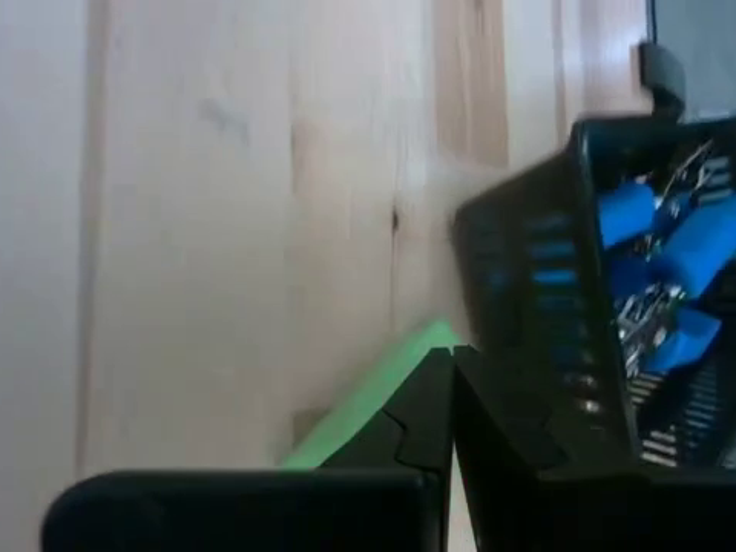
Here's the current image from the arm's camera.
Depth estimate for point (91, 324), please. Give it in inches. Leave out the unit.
3.9
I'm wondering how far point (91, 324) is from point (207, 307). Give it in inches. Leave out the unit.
0.9
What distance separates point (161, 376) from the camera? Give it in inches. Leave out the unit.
4.2
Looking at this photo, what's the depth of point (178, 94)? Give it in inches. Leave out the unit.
4.4
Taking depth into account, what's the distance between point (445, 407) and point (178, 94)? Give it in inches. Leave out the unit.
3.5
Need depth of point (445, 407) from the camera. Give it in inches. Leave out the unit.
3.0
